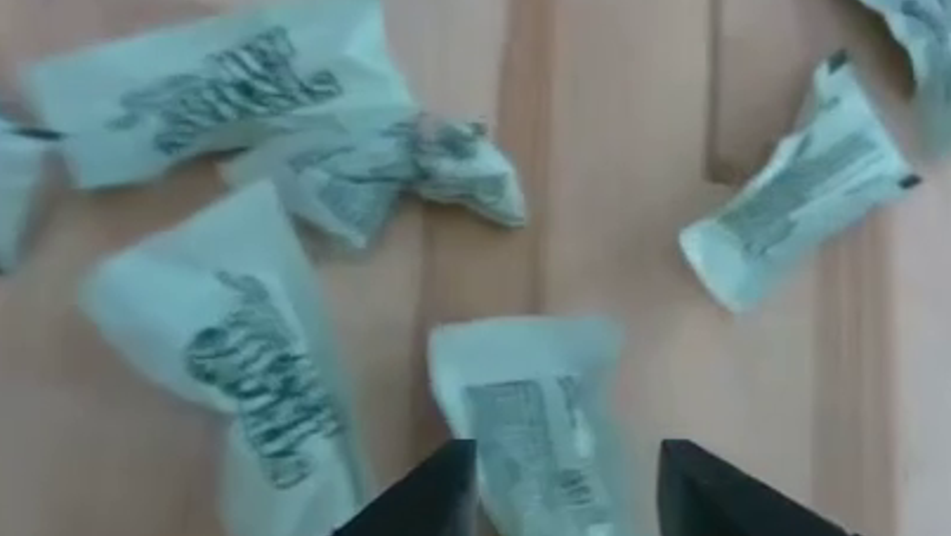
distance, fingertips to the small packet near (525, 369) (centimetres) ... 3.7
